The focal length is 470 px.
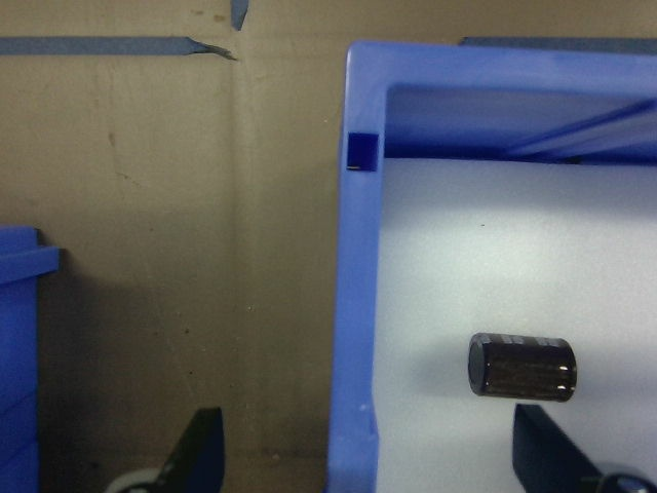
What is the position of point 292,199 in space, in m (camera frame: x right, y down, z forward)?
(-0.023, -0.026, 0.265)

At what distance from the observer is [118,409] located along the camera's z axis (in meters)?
0.276

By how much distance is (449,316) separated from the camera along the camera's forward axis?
0.240 m

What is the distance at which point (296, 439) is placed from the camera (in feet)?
0.911

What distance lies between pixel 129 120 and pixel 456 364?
218 mm

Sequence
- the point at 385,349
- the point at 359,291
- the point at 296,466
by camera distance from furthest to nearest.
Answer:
the point at 296,466
the point at 385,349
the point at 359,291

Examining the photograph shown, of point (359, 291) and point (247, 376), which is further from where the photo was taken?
point (247, 376)

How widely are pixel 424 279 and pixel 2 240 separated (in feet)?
0.701

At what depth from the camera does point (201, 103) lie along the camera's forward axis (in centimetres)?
26.0

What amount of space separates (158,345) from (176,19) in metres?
0.181

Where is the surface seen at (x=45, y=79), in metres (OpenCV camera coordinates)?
(-0.157, -0.091, 0.259)

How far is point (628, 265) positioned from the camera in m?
0.237

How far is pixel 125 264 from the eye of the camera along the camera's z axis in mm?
269

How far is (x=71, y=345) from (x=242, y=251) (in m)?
0.114

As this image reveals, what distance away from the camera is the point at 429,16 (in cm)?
25.5

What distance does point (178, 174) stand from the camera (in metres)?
0.264

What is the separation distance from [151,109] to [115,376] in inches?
6.04

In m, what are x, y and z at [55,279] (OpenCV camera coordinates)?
(-0.157, 0.019, 0.270)

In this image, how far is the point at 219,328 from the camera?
272 mm

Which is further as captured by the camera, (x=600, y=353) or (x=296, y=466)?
(x=296, y=466)

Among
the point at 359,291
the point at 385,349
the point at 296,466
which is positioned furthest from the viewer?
the point at 296,466

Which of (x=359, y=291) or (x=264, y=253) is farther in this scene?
(x=264, y=253)

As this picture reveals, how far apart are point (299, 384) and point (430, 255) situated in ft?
0.355
